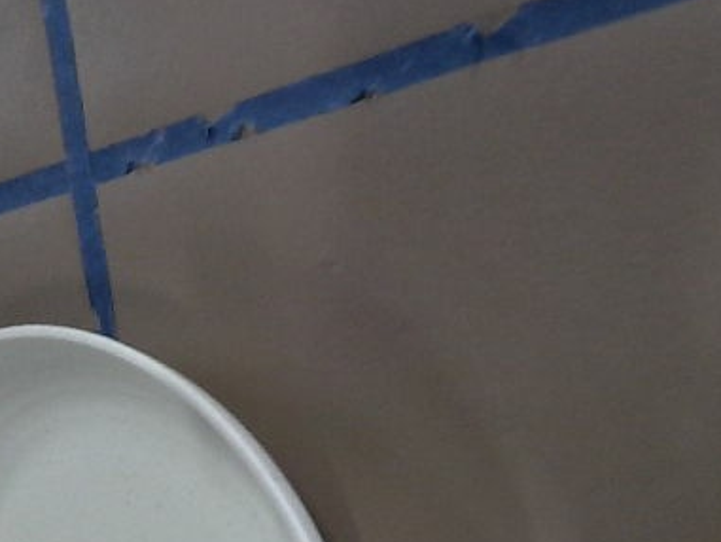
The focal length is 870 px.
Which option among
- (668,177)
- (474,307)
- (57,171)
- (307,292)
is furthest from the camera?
(57,171)

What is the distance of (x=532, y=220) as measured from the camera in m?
0.200

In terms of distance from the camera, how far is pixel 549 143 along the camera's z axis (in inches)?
7.79

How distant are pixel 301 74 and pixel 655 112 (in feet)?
0.291

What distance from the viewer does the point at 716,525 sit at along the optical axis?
0.183m

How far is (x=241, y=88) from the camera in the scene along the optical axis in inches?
9.31

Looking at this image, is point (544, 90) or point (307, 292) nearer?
point (544, 90)

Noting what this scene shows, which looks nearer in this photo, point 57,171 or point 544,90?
point 544,90

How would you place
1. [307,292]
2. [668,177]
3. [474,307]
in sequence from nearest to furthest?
[668,177] < [474,307] < [307,292]

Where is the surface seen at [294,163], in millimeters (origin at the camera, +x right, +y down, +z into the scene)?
(-17, -28, 229)

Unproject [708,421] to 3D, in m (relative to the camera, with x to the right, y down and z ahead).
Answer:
(0.073, 0.032, 0.183)

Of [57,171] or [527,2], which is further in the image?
[57,171]

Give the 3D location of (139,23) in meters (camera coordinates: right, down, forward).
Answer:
(-0.063, -0.070, 0.253)

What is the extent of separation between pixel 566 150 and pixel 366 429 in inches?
3.30

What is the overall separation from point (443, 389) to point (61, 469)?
0.428 feet

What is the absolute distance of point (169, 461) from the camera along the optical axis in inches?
9.65

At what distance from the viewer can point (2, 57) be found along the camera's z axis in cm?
27.9

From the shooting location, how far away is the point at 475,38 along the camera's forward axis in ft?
0.674

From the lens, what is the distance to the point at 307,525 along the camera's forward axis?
0.684 ft

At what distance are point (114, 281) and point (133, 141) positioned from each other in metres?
0.042

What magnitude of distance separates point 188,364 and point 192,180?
52mm

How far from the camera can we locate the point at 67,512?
268 mm

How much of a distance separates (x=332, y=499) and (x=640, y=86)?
0.125 m
